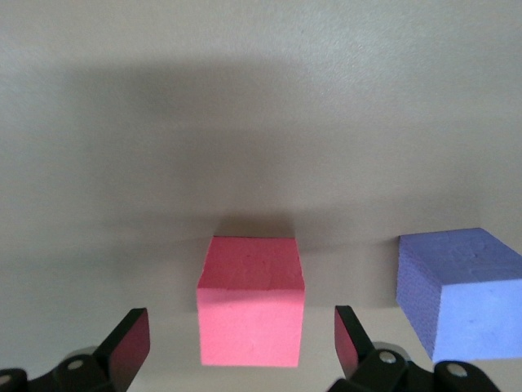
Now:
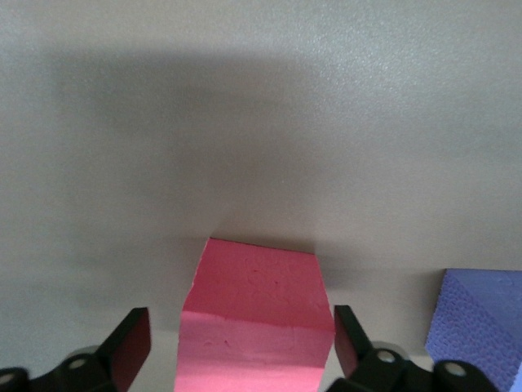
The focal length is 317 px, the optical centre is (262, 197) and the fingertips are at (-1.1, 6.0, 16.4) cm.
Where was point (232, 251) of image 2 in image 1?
[231, 243]
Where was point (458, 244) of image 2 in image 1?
[405, 215]
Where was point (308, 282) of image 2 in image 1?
[288, 258]
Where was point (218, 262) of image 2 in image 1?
[221, 252]
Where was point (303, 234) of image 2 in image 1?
[284, 217]
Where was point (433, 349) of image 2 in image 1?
[400, 300]
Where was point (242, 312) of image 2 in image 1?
[238, 284]
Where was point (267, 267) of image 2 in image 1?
[257, 252]
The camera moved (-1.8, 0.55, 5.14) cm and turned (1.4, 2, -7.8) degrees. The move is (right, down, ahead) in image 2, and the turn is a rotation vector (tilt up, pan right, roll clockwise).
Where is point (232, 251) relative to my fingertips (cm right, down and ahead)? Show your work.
Match in image 1: (231, 243)
Lens distortion: small
Without the rotation = (231, 243) rotated by (-1.4, -2, 7.8) degrees = (213, 246)
Parallax in x = 213 − 232 = -19 px
Pixels from centre = 213 − 262 = -49 px
Depth = (focal length × move right − pixels from centre × move ahead) / parallax = (317 × (-1.8) − (-49) × 5.14) / (-19) = (-570.6 − (-251.86)) / (-19) = -318.74 / (-19) = 16.8 cm
Right of the camera = (x − centre x) × depth / focal length = (232 − 262) × 16.8 / 317 = -1.6 cm
Down from the camera = (y − centre y) × depth / focal length = (251 − 197) × 16.8 / 317 = 2.9 cm
Offset = (right, down, depth) − fingertips = (-1.6, 2.9, 16.8) − (-1.1, 6.0, 16.4) = (-0.5, -3.1, 0.4) cm
Between the fingers? no
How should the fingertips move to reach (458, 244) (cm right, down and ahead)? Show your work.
Match in image 1: (405, 215)
Lens distortion: small
Without the rotation = (405, 215) rotated by (-1.4, -2, 7.8) degrees = (388, 241)
Parallax in x = 388 − 458 = -70 px
Pixels from centre = 388 − 262 = 126 px
Depth = (focal length × move right − pixels from centre × move ahead) / parallax = (317 × (-1.8) − 126 × 5.14) / (-70) = (-570.6 − 647.64) / (-70) = -1218.24 / (-70) = 17.4 cm
Right of the camera = (x − centre x) × depth / focal length = (458 − 262) × 17.4 / 317 = 10.8 cm
Down from the camera = (y − centre y) × depth / focal length = (244 − 197) × 17.4 / 317 = 2.6 cm
Offset = (right, down, depth) − fingertips = (10.8, 2.6, 17.4) − (-1.1, 6.0, 16.4) = (11.9, -3.4, 1.0) cm
Between the fingers? no
